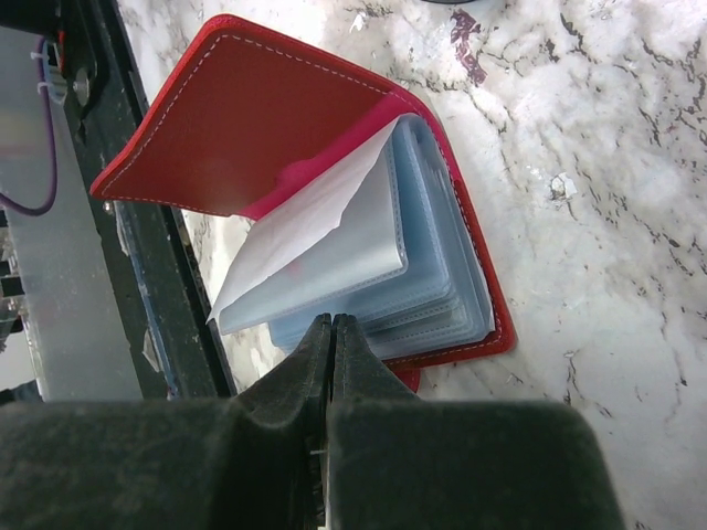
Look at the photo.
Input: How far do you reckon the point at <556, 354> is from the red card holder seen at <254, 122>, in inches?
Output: 4.6 in or so.
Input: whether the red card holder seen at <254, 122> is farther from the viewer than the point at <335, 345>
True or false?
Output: True.
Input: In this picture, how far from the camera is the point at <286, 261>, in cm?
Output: Approximately 12.2 cm.
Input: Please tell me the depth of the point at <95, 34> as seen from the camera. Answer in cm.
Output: I'd say 33.9 cm.
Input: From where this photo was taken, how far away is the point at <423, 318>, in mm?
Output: Its depth is about 135 mm.
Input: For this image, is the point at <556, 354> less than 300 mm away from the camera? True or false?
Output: True.
